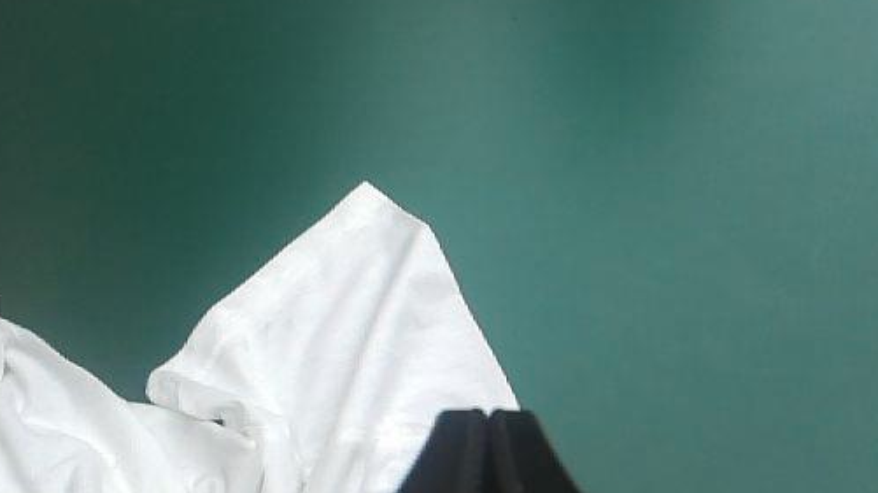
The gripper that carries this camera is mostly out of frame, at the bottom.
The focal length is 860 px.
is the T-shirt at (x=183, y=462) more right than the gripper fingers No.
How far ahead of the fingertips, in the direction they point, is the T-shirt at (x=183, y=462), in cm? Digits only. 28.6
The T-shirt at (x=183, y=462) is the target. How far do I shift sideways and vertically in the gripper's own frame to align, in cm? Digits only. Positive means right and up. [-15.7, -19.8]
